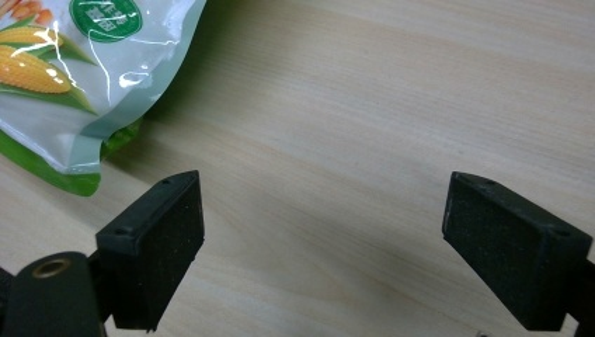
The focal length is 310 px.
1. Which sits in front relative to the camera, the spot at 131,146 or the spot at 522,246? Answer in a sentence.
The spot at 522,246 is nearer the lens.
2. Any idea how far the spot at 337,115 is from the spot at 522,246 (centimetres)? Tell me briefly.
Roughly 9.5 centimetres in a straight line.
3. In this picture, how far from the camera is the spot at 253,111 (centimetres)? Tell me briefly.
Around 15.5 centimetres.
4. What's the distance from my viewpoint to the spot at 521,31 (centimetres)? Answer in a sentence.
That's 14.2 centimetres.
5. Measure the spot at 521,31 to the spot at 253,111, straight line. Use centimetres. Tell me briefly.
Approximately 13.3 centimetres.
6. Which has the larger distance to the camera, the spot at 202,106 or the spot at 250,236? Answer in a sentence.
The more distant is the spot at 202,106.
